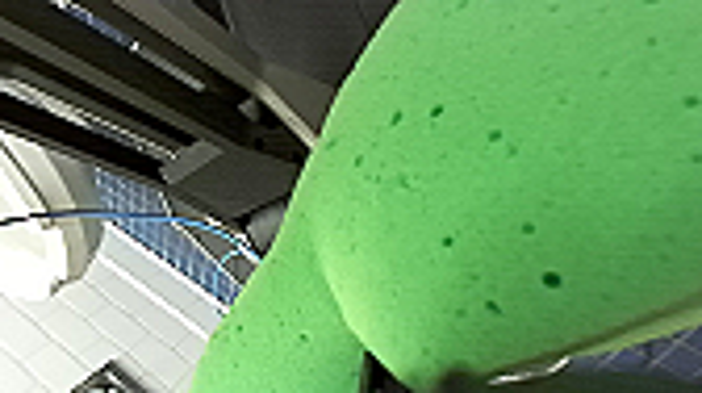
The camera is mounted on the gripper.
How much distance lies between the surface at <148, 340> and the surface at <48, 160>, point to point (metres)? 0.599 meters.
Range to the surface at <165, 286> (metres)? 1.066 meters.
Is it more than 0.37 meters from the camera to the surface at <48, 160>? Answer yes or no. Yes.
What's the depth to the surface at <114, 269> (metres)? 1.050 meters.
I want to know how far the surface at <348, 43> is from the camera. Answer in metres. 0.377 meters.
